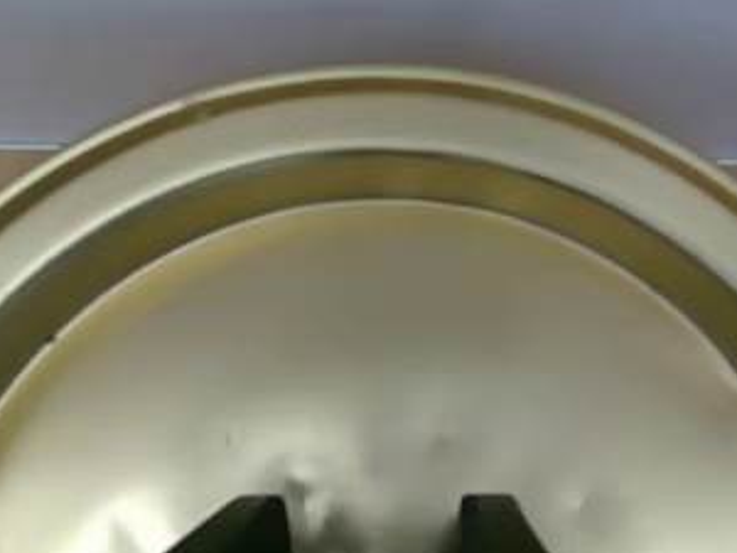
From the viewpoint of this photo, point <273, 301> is 145 millimeters away.
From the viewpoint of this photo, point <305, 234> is 146 millimeters away.
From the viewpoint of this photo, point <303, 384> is 143 millimeters away.
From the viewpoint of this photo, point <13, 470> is 145 millimeters away.
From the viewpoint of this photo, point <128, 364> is 146 millimeters away.
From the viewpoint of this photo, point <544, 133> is 136 millimeters away.
